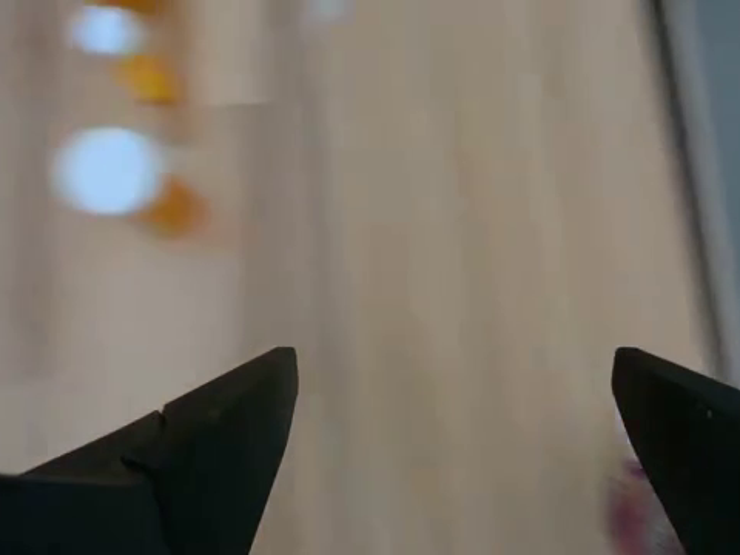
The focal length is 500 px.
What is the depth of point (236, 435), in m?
0.078
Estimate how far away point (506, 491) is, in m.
0.293
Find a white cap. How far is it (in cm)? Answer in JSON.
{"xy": [107, 30], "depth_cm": 32.3}
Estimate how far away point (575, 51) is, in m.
0.300
